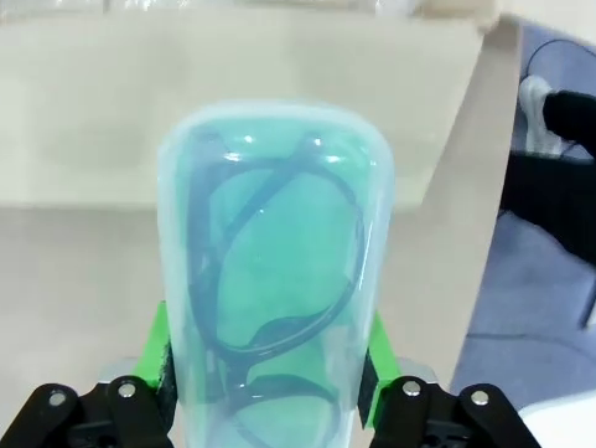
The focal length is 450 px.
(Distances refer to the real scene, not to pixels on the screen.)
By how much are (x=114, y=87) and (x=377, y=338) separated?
0.583 ft

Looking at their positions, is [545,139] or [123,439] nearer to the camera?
[123,439]

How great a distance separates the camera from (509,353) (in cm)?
153.1

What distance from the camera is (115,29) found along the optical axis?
7.34 inches

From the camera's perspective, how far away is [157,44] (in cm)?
19.5

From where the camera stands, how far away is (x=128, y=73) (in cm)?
20.5

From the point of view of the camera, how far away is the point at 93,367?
0.377 meters

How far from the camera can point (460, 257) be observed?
36.0 cm

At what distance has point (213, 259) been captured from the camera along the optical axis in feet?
0.352

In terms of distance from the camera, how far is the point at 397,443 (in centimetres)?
8.4

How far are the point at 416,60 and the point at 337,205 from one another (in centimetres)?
13.8

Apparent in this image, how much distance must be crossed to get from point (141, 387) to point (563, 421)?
0.597 metres

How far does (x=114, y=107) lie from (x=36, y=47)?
0.054 metres

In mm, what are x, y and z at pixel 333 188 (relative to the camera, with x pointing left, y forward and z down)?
(-8, 104, -8)

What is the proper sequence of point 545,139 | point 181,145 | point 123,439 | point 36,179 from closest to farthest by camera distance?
point 123,439 → point 181,145 → point 36,179 → point 545,139

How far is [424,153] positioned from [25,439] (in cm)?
24.3

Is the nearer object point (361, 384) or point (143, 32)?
point (361, 384)

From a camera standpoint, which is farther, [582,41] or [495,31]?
[495,31]

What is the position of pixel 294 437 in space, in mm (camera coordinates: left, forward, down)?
(1, 126, 65)

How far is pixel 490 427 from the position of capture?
8.7 centimetres

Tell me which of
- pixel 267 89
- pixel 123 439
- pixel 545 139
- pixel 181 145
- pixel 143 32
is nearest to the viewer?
pixel 123 439

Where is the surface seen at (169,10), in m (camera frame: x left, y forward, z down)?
(0.059, 0.186, -0.099)
